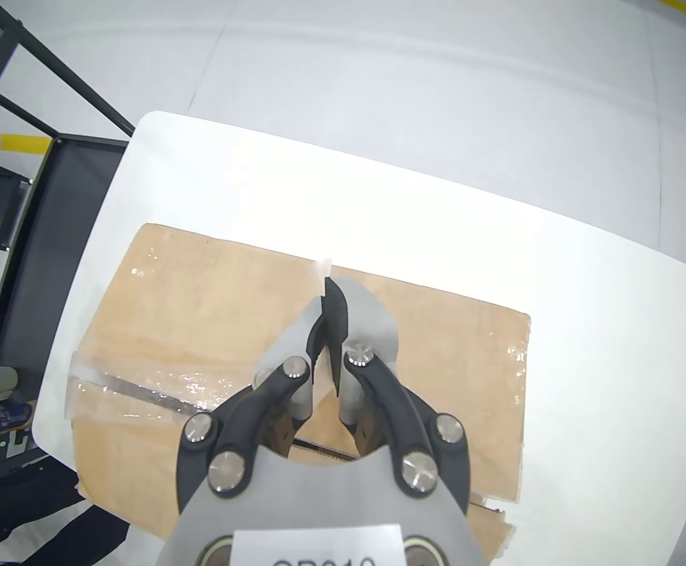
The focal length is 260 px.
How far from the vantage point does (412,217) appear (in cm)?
36.0

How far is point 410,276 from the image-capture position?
1.151 feet

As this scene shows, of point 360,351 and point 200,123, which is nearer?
point 360,351

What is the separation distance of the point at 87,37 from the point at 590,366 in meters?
2.433

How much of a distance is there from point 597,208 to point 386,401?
4.554 ft

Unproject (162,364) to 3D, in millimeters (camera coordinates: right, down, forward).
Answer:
(-132, 64, 196)

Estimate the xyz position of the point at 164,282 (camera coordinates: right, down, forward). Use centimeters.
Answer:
(-13.7, 0.2, 20.5)

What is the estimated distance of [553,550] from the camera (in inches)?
11.60

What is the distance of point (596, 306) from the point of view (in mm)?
325

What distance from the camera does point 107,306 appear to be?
205 millimetres

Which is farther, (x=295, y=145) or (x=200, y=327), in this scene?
(x=295, y=145)

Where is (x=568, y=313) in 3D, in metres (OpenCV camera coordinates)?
(0.307, 0.043, 0.328)

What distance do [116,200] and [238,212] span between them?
0.217 meters

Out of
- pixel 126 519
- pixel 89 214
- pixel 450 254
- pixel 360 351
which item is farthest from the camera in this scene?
pixel 89 214

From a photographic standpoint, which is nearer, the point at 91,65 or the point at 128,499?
the point at 128,499

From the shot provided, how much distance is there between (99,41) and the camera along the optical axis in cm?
122.7

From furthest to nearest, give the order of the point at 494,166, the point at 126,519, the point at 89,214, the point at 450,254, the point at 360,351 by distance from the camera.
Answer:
the point at 494,166 > the point at 89,214 > the point at 450,254 > the point at 126,519 > the point at 360,351

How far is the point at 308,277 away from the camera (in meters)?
0.202

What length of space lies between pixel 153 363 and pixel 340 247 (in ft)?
0.808

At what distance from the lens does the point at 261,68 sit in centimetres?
113.8

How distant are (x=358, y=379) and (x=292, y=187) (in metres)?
0.354

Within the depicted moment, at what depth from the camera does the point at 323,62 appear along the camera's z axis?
44.23 inches

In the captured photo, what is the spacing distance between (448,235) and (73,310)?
574 mm
